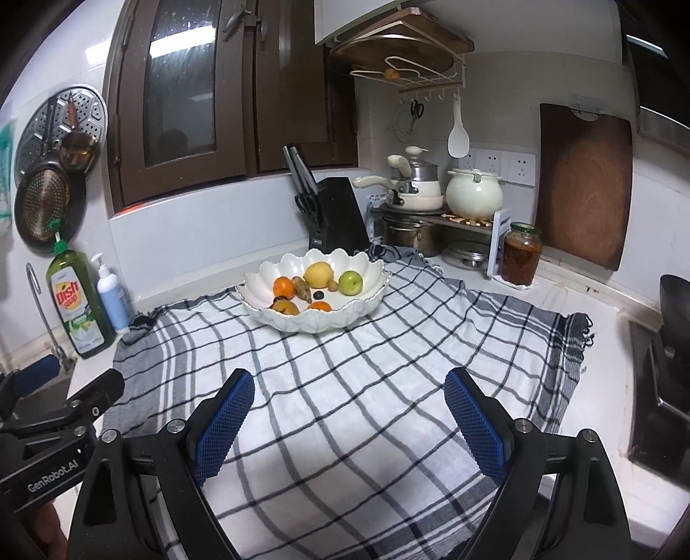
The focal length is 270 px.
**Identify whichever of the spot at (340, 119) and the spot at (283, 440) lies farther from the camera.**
Looking at the spot at (340, 119) and the spot at (283, 440), the one further back is the spot at (340, 119).

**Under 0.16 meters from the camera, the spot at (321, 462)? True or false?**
False

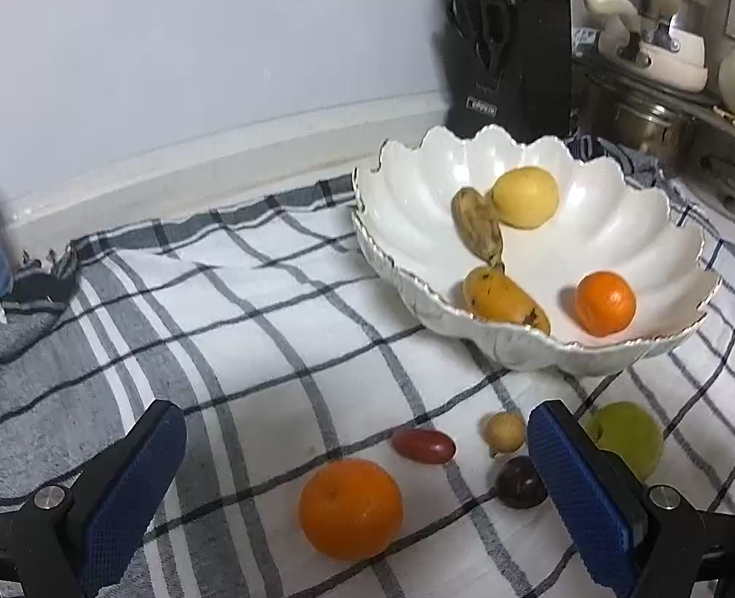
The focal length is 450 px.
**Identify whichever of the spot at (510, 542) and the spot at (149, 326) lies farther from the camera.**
Looking at the spot at (510, 542) and the spot at (149, 326), the one further back is the spot at (149, 326).

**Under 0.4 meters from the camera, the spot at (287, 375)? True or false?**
True

